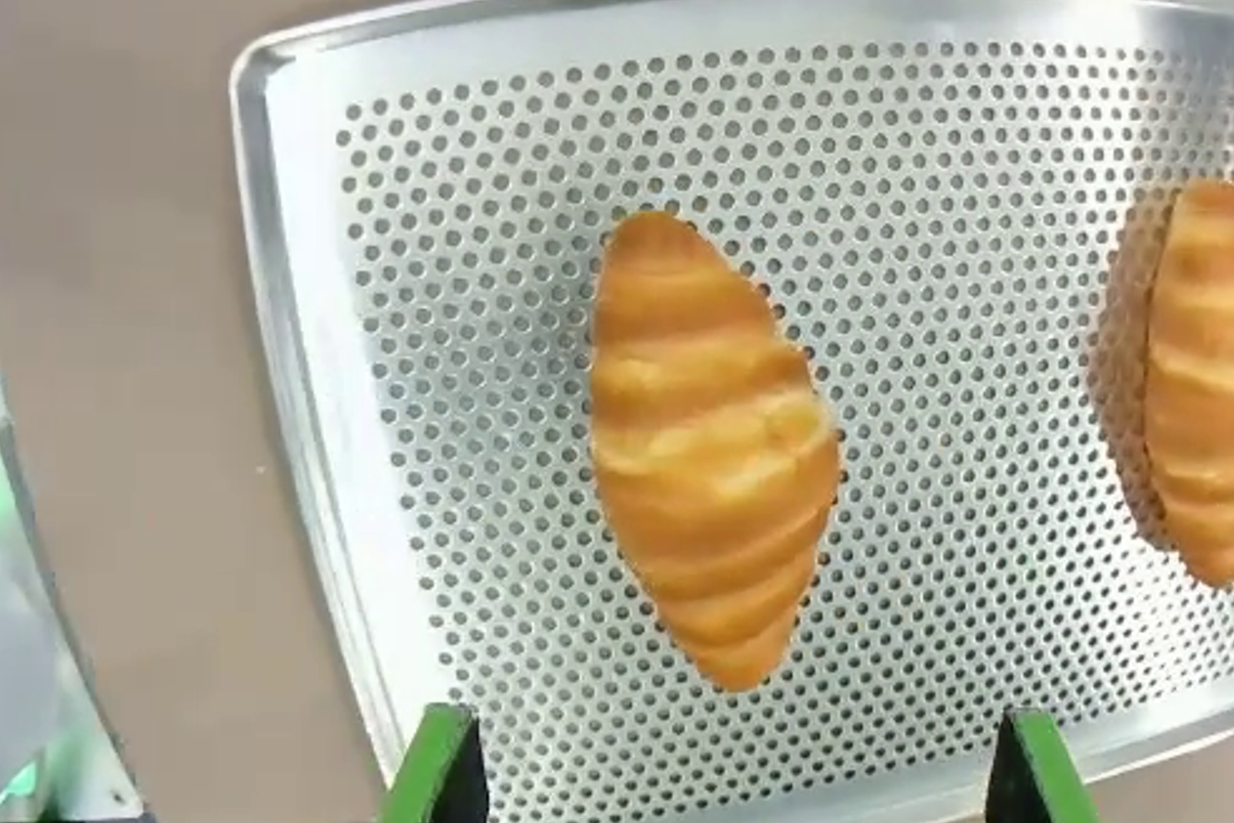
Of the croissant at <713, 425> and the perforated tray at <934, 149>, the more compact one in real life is the croissant.
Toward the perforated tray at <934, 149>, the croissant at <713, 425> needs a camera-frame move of 0.067 metres to the right, 0.088 metres up and 0.032 metres forward.
